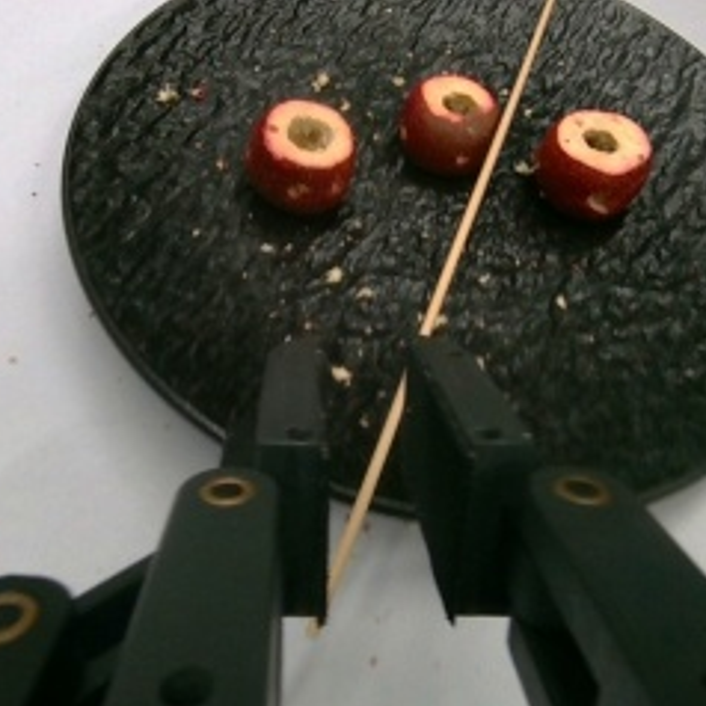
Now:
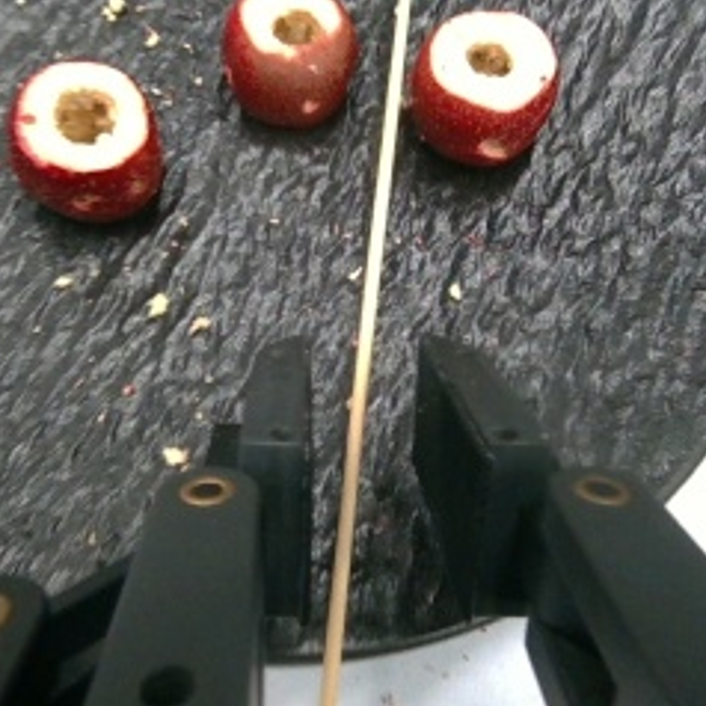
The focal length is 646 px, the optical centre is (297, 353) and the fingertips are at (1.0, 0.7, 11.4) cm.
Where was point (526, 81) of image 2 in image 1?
[628, 157]
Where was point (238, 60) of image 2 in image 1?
[416, 120]
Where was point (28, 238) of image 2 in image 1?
[244, 216]
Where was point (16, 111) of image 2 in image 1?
[265, 122]
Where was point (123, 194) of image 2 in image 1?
[325, 191]
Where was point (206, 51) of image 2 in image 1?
[381, 120]
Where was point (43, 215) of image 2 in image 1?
[257, 203]
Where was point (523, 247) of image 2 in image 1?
[616, 280]
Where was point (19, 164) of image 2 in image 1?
[258, 157]
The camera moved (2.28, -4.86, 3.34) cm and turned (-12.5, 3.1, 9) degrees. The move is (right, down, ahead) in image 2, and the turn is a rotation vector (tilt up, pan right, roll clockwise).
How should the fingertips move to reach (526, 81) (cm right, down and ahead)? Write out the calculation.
In image 1: (628, 157)
Lens distortion: small
Without the rotation = (628, 157) rotated by (12.5, -3.1, -9) degrees = (569, -56)
Disparity in y = -56 − 81 = -137 px
Pixels from centre = -56 − 353 = -409 px
Depth = (focal length × move down − pixels from centre × move ahead) ÷ disparity = (646 × (-4.86) − (-409) × 3.34) ÷ (-137) = (-3139.56 − (-1366.06)) ÷ (-137) = -1773.5 ÷ (-137) = 12.9 cm
Right of the camera = (x − centre x) × depth ÷ focal length = (526 − 297) × 12.9 ÷ 646 = 4.6 cm
Down from the camera = (y − centre y) × depth ÷ focal length = (81 − 353) × 12.9 ÷ 646 = -5.4 cm
Offset = (right, down, depth) − fingertips = (4.6, -5.4, 12.9) − (1.0, 0.7, 11.4) = (3.6, -6.1, 1.5) cm
Between the fingers? no
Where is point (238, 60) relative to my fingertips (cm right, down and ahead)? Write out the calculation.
In image 1: (416, 120)
Lens distortion: small
Without the rotation = (416, 120) rotated by (12.5, -3.1, -9) degrees = (338, -68)
Disparity in y = -68 − 60 = -128 px
Pixels from centre = -68 − 353 = -421 px
Depth = (focal length × move down − pixels from centre × move ahead) ÷ disparity = (646 × (-4.86) − (-421) × 3.34) ÷ (-128) = (-3139.56 − (-1406.14)) ÷ (-128) = -1733.42 ÷ (-128) = 13.5 cm
Right of the camera = (x − centre x) × depth ÷ focal length = (238 − 297) × 13.5 ÷ 646 = -1.2 cm
Down from the camera = (y − centre y) × depth ÷ focal length = (60 − 353) × 13.5 ÷ 646 = -6.1 cm
Offset = (right, down, depth) − fingertips = (-1.2, -6.1, 13.5) − (1.0, 0.7, 11.4) = (-2.2, -6.8, 2.1) cm
Between the fingers? no
